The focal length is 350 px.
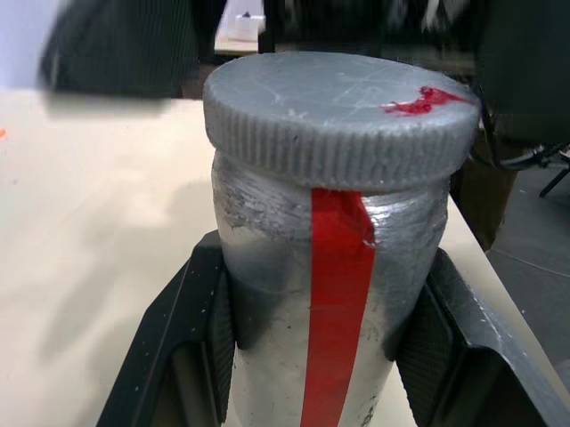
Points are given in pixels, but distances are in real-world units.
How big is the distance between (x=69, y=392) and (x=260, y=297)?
200mm

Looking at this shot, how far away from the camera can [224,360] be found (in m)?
0.069

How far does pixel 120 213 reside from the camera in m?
0.346

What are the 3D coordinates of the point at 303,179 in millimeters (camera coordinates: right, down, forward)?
(3, -5, 53)

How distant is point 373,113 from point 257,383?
0.062m

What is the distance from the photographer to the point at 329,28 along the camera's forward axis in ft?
0.317

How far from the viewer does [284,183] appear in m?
0.055

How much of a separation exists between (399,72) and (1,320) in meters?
0.292

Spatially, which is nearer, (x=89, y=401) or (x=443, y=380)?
(x=443, y=380)

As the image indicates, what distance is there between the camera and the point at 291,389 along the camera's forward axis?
0.243ft

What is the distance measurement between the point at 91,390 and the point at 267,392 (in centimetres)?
17.4

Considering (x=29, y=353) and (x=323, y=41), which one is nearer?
(x=323, y=41)

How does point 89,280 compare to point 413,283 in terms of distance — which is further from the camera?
point 89,280

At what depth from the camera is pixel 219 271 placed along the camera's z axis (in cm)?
6.9

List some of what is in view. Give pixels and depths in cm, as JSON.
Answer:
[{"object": "jar", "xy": [313, 294], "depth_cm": 6.0}]

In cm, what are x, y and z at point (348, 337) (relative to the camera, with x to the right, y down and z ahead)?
(1.2, 2.3, 6.5)

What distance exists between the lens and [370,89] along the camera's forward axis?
0.062 meters

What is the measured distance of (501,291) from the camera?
27.6 cm
